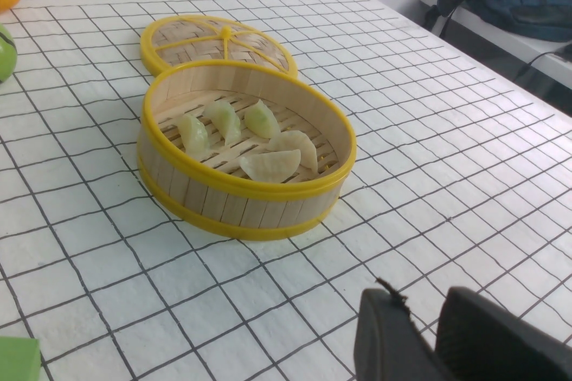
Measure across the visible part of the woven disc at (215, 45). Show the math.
Physical size ≈ 20.7 cm
Opposite edges: (141, 45), (282, 46)
Size in pixels = √((282 - 141)² + (46 - 45)²) = 141 px
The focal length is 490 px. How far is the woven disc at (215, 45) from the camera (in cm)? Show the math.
Depth = focal length × physical size / size in pixels = 490 × 20.7 / 141 = 71.9 cm
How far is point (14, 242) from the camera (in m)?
0.397
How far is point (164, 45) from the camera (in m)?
0.649
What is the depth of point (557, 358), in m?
0.088
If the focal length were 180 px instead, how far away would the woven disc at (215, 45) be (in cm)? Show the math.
Depth = focal length × physical size / size in pixels = 180 × 20.7 / 141 = 26.4 cm
